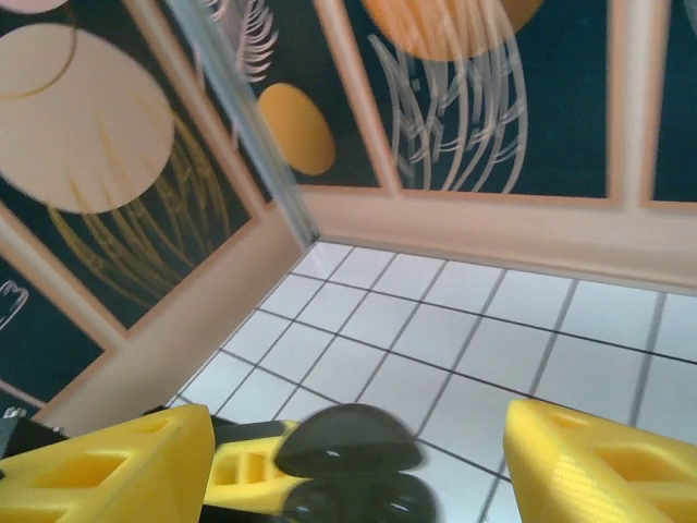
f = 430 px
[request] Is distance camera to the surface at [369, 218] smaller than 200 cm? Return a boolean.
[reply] True
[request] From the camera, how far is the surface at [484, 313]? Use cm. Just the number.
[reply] 61.1
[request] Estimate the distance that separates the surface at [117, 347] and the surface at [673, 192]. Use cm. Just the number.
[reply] 79.9
